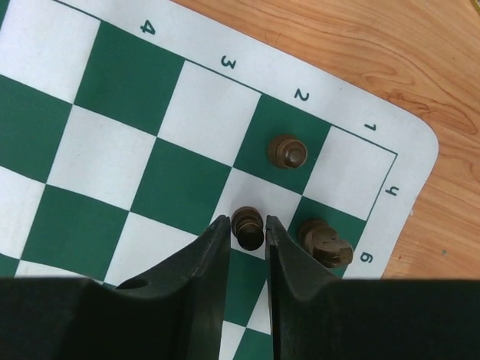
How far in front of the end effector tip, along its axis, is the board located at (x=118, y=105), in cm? 3.8
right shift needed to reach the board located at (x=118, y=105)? no
